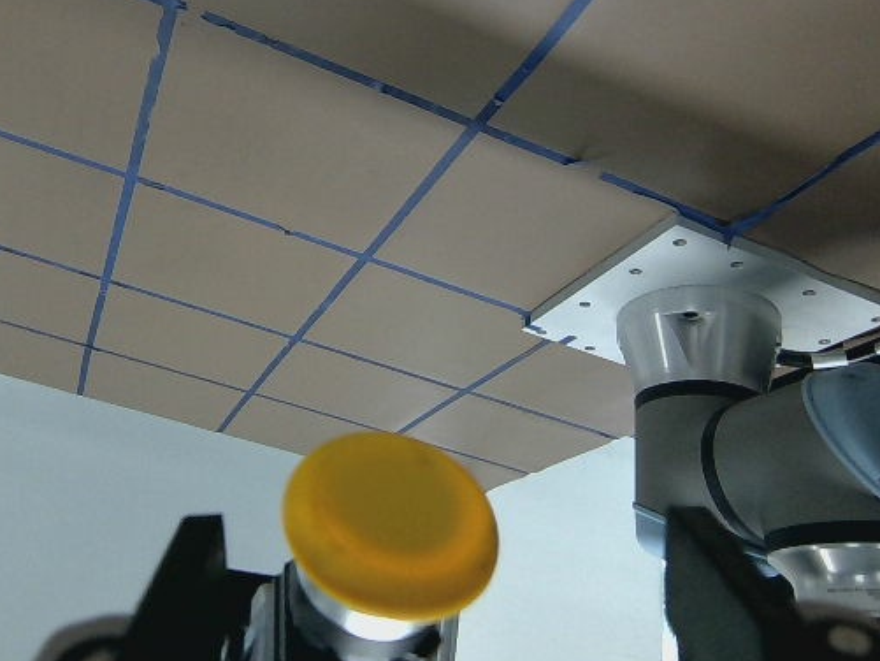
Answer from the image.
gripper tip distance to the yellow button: 4.1 centimeters
